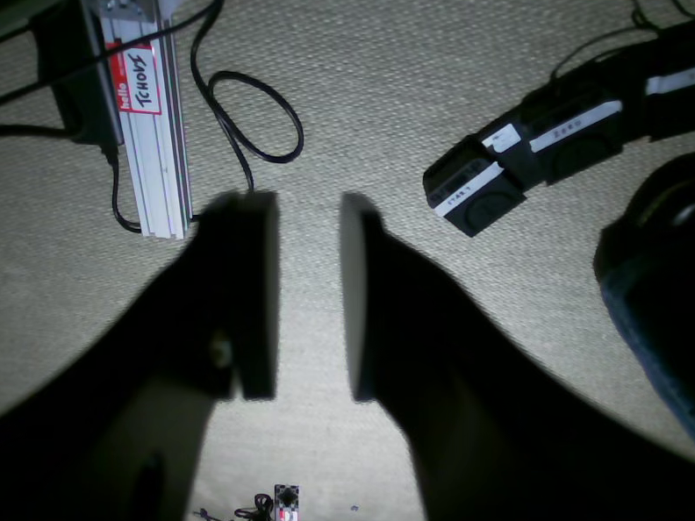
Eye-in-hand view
The depth of the spot at pixel (417, 220) is 76 centimetres.
In camera coordinates, the spot at pixel (303, 0) has a depth of 55 centimetres.
The z-distance from the camera to the spot at pixel (27, 281) is 83 centimetres.
From the viewpoint of this photo, the spot at pixel (611, 60) is 60 centimetres away.
The z-distance from the camera to the spot at pixel (152, 203) is 64 centimetres.
The camera is separated from the spot at pixel (432, 193) by 68 centimetres.
Looking through the camera, the spot at pixel (232, 156) is about 67 centimetres away.
